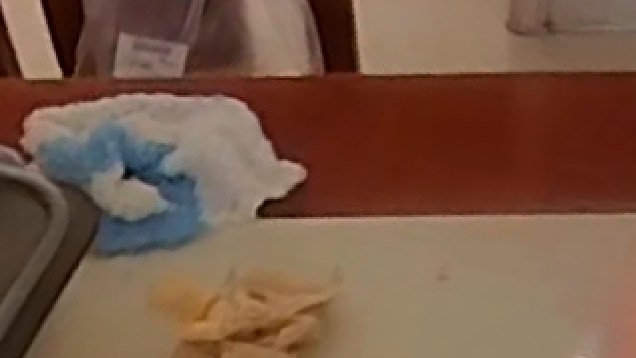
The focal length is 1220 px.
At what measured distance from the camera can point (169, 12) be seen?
1.096m

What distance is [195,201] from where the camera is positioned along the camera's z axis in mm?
575

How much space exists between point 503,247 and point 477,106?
0.114 meters

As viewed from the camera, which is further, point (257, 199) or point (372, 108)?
point (372, 108)

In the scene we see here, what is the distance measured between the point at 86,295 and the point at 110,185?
51 mm

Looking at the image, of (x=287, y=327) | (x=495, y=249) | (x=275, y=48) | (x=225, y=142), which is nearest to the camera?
(x=287, y=327)

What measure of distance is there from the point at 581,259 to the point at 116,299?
202mm

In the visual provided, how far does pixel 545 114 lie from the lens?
2.026ft

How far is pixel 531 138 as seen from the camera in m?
0.616

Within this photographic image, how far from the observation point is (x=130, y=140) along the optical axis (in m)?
0.581

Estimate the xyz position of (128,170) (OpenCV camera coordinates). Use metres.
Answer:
(-0.087, -0.004, 0.574)

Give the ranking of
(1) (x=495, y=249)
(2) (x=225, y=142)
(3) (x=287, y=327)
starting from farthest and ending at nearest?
(2) (x=225, y=142) → (1) (x=495, y=249) → (3) (x=287, y=327)

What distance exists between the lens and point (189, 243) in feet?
1.829

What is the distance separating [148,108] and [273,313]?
0.609ft

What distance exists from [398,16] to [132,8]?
102.0 centimetres

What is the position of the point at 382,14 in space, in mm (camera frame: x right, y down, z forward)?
(108, -272, 2056)

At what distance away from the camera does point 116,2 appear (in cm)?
109.9

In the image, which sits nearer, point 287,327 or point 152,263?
point 287,327

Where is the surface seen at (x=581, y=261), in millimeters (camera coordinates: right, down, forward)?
(114, 35, 522)

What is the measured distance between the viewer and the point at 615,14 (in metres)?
2.148

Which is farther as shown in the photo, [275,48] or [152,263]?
[275,48]

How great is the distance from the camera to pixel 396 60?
2.076 meters

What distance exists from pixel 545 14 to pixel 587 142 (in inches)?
61.33
